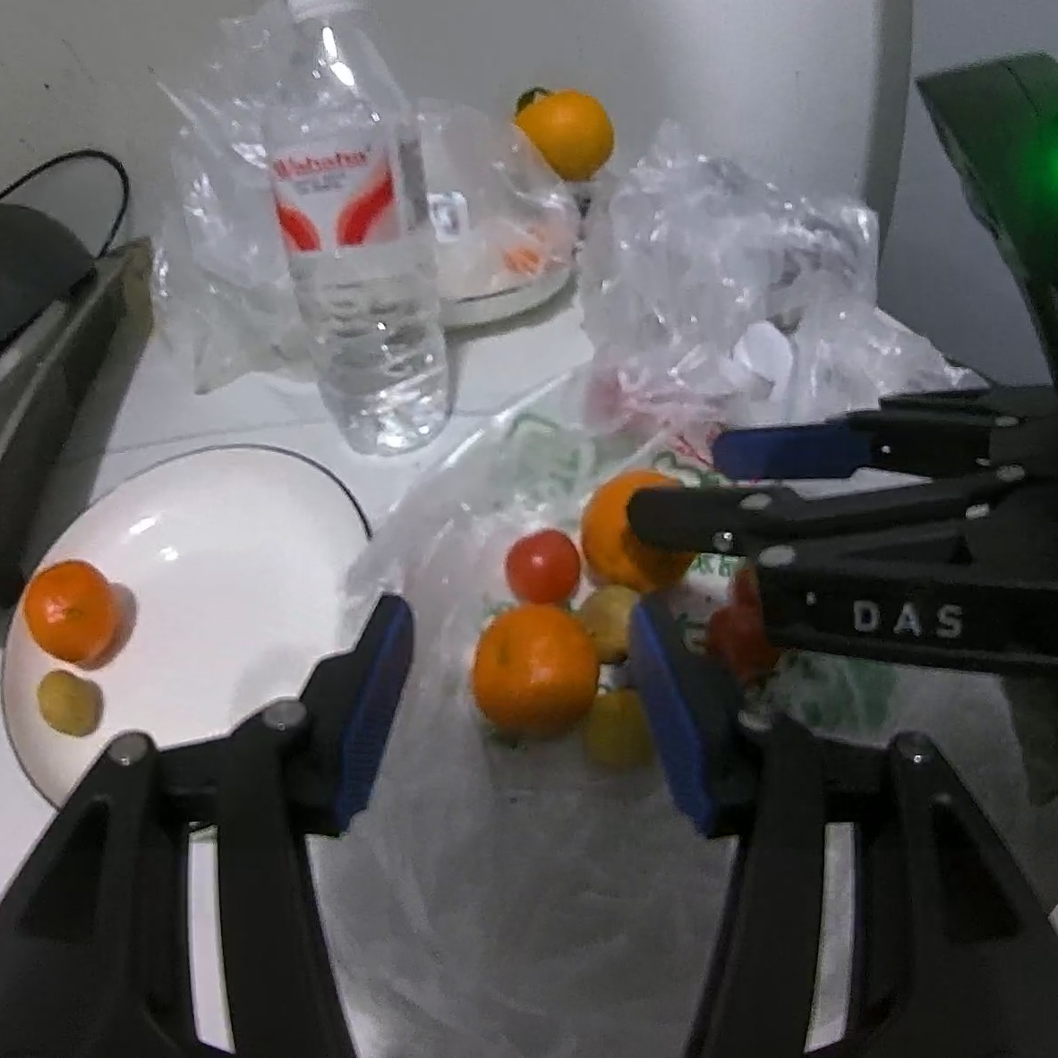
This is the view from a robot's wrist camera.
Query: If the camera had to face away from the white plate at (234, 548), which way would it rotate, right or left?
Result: Right.
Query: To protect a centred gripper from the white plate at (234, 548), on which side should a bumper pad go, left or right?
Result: Left.
